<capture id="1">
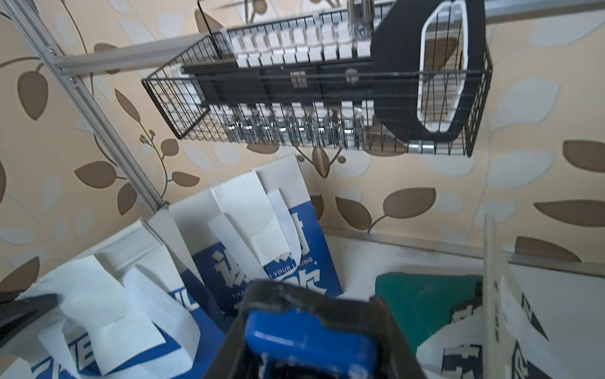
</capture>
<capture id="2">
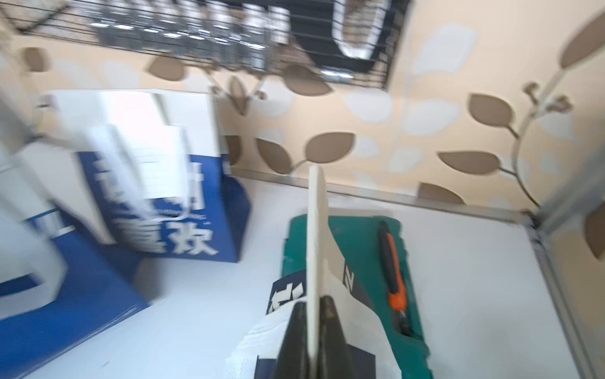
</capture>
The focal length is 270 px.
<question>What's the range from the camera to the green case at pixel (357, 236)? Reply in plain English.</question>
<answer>By my estimate, the green case at pixel (357, 236) is 16.9 in from the camera.</answer>
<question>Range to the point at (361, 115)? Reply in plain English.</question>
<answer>From the lens, the point at (361, 115) is about 17.5 in away.</answer>
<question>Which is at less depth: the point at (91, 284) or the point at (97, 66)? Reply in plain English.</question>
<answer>Of the point at (91, 284) and the point at (97, 66), the shallower in depth is the point at (91, 284).</answer>
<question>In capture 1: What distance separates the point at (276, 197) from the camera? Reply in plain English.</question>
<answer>From the lens, the point at (276, 197) is about 16.3 in away.</answer>
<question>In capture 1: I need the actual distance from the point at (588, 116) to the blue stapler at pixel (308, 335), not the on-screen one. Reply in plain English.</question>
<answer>In the real scene, the point at (588, 116) and the blue stapler at pixel (308, 335) are separated by 18.8 in, point to point.</answer>
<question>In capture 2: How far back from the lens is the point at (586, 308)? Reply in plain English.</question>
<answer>The camera's distance to the point at (586, 308) comes out to 16.6 in.</answer>
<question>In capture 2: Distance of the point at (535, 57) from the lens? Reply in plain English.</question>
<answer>Looking through the camera, the point at (535, 57) is about 12.9 in away.</answer>
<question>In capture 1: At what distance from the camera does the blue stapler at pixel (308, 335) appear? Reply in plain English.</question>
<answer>The estimated depth of the blue stapler at pixel (308, 335) from the camera is 2.5 in.</answer>
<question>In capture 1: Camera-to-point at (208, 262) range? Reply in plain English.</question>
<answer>The camera's distance to the point at (208, 262) comes out to 17.1 in.</answer>
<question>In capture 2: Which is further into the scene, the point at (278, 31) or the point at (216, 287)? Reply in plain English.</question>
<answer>Of the pair the point at (278, 31) and the point at (216, 287), the one farther out is the point at (216, 287).</answer>
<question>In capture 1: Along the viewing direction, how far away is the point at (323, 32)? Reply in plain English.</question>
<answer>The distance from the camera to the point at (323, 32) is 9.0 in.</answer>
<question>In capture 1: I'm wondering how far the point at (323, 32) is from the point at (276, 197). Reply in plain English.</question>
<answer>The real-world distance between the point at (276, 197) and the point at (323, 32) is approximately 9.4 in.</answer>
